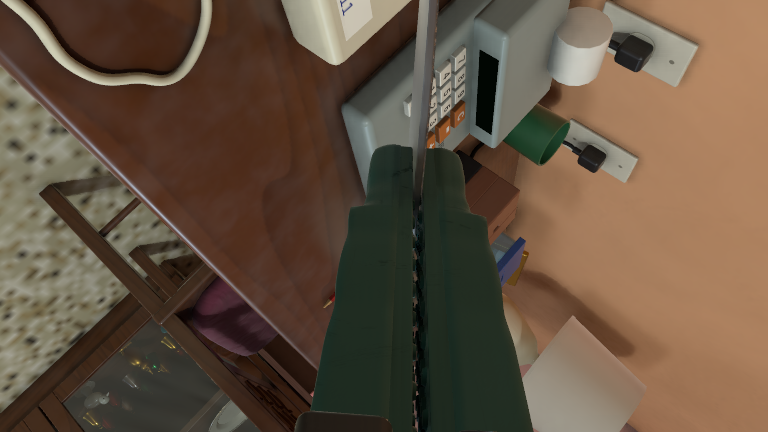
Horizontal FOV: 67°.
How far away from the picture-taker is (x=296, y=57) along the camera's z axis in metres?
0.41

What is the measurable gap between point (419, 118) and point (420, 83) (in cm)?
1.5

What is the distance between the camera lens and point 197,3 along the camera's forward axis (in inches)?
12.71

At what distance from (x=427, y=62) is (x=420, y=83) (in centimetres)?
1.7

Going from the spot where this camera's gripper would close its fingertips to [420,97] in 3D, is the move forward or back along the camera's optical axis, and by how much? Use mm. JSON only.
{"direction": "back", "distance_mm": 33}

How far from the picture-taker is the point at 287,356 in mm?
1978

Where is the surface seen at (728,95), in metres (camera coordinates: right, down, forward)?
(0.384, -0.134, 0.649)

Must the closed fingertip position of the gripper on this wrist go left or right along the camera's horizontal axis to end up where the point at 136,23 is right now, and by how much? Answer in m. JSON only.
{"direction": "left", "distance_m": 0.137}

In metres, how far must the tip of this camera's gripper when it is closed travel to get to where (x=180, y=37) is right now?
0.22

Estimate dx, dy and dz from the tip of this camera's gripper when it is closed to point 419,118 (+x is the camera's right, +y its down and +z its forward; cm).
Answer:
(-0.1, -1.0, -3.6)

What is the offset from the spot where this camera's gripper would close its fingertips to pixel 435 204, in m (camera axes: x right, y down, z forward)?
(0.003, 0.010, -0.034)

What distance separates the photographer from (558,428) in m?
1.19

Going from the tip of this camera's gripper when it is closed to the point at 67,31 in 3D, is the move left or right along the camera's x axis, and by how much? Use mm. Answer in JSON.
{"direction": "left", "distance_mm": 159}

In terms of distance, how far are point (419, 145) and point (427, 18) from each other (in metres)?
0.03

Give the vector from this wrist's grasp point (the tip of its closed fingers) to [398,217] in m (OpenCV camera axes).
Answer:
(-0.006, 0.013, -0.040)

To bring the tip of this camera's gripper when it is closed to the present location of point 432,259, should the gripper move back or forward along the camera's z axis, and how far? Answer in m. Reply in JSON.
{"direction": "back", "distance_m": 0.053}

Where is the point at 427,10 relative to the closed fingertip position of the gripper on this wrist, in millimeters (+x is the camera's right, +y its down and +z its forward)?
(1, -34, -38)

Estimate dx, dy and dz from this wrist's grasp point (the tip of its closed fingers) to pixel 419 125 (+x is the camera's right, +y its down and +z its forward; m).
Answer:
(-0.001, -0.008, -0.038)

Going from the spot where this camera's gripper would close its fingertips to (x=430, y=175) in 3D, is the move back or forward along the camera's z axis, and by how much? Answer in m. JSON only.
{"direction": "back", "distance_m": 0.020}

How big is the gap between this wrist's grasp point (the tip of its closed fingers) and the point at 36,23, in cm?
19.9
